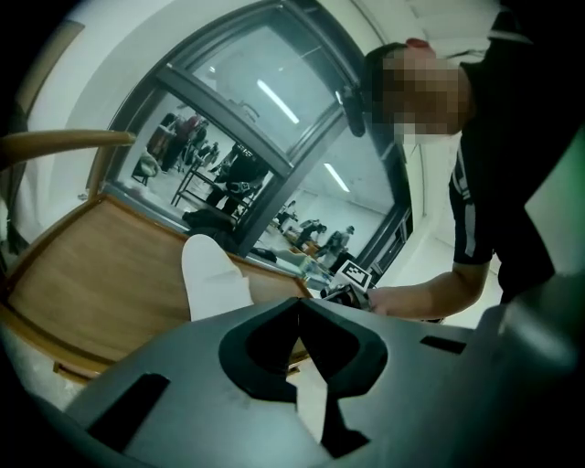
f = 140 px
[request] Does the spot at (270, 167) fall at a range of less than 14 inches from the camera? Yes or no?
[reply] No.
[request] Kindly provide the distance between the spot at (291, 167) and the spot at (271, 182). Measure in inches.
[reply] ~5.9 inches.
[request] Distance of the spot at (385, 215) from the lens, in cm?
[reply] ~193.5 centimeters.
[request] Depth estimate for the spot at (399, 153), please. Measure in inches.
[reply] ~43.9 inches.
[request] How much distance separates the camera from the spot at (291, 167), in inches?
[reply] ~28.5 inches.
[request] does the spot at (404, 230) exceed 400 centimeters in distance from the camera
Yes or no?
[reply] No.
